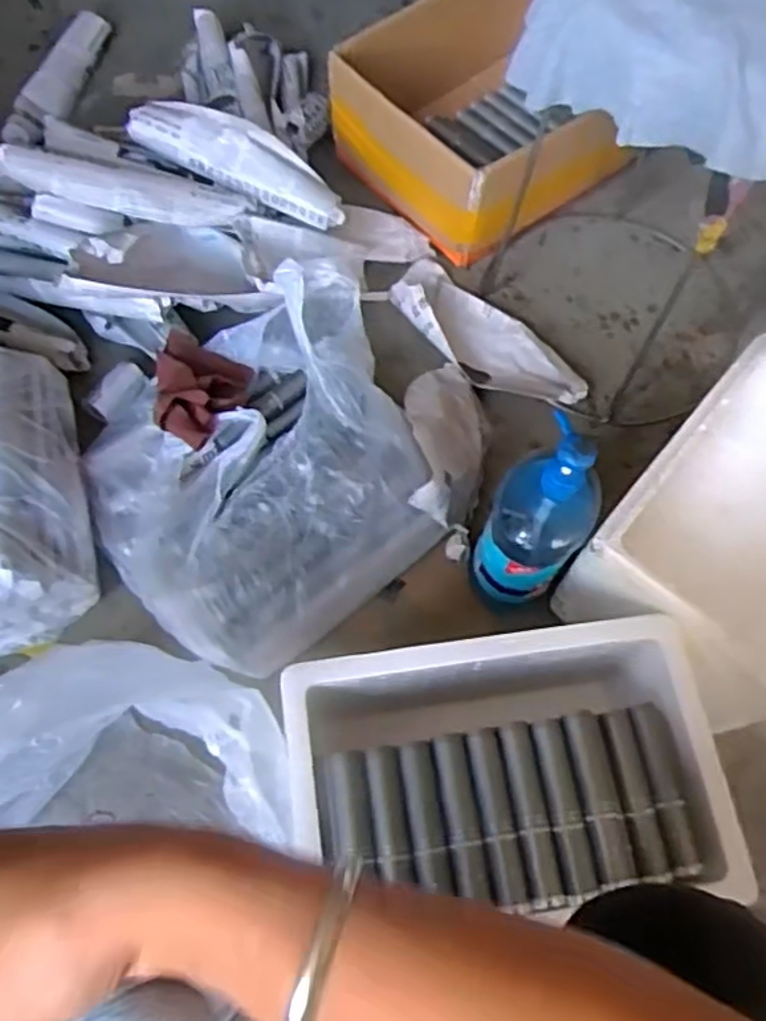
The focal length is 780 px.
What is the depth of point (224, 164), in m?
0.931
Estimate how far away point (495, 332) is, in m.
0.930
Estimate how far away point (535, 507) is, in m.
0.689
